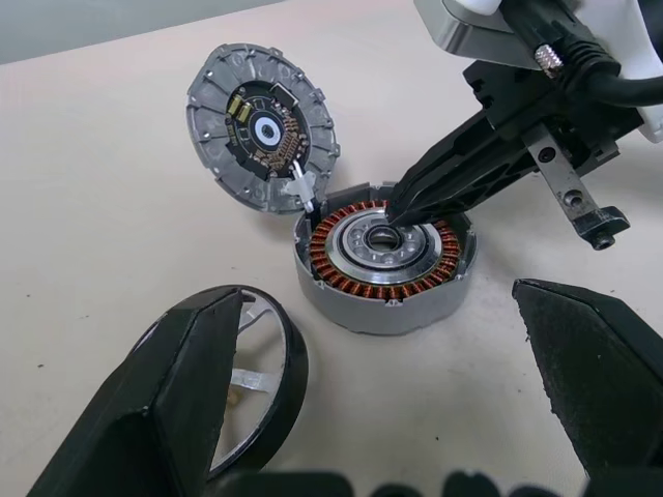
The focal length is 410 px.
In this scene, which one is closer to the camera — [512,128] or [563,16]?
[563,16]

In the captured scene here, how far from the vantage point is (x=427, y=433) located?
159mm

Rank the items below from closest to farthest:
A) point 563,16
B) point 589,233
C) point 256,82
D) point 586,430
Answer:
point 586,430 → point 563,16 → point 589,233 → point 256,82

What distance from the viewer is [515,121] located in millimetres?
143

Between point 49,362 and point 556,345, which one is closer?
point 556,345

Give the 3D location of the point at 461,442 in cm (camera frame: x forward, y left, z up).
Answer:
(15.6, -4.9, -7.3)

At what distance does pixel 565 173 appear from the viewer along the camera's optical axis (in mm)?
135

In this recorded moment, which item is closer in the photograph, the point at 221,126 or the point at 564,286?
the point at 564,286

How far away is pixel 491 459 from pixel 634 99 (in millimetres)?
127

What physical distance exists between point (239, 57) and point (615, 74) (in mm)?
168

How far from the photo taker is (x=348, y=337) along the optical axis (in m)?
0.194

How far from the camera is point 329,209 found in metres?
0.232

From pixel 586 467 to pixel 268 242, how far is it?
0.627 feet

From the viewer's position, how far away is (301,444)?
15.7 centimetres

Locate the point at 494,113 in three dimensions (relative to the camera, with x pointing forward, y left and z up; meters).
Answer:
(0.146, -0.058, 0.050)

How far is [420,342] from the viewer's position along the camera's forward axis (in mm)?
190

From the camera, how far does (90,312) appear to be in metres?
0.203

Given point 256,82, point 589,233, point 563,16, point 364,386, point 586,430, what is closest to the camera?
point 586,430

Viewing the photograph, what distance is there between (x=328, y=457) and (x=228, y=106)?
0.540ft

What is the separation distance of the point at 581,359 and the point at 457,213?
0.124 m

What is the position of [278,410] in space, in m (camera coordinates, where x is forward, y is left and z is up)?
(0.148, 0.020, -0.058)

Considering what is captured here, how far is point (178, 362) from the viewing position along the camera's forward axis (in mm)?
67

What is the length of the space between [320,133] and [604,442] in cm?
20.3
